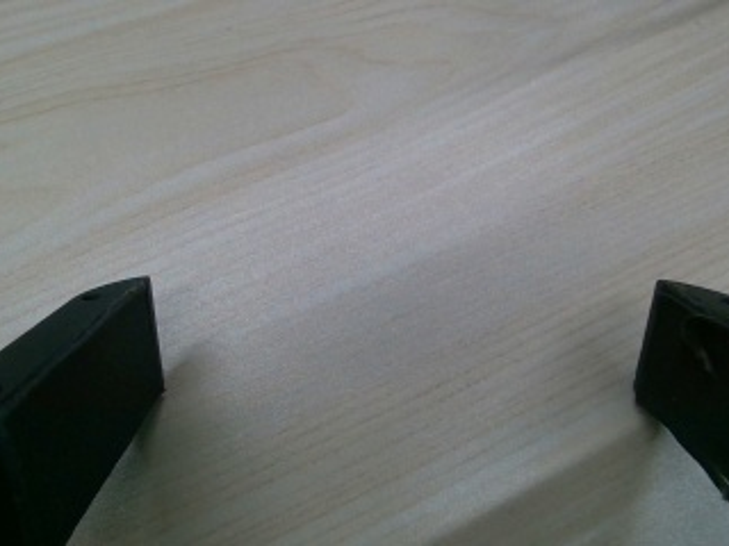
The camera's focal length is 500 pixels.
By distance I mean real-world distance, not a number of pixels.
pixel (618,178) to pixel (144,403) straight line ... 11.8 cm
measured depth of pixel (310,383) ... 10.2 cm
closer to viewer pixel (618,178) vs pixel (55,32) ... Pixel (618,178)
